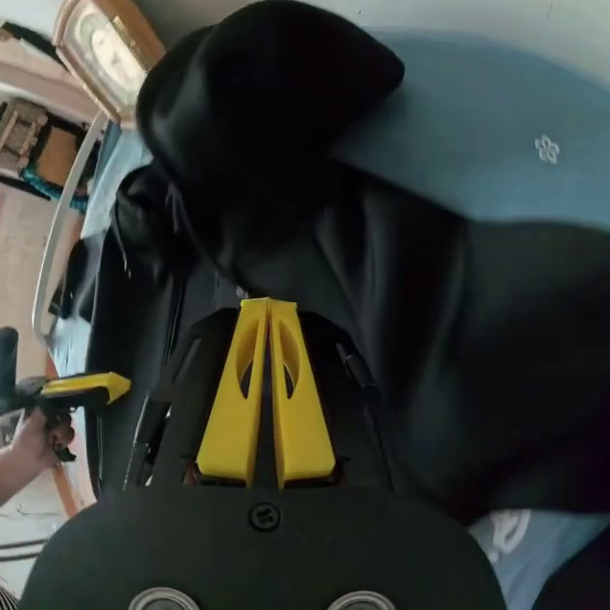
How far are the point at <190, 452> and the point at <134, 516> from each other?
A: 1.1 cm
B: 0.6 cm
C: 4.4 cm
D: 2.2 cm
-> D
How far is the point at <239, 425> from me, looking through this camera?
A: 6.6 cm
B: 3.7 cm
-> A
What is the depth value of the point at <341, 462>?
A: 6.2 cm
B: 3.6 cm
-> A
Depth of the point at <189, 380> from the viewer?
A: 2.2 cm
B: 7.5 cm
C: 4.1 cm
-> B
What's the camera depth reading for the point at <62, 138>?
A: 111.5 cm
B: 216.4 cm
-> A
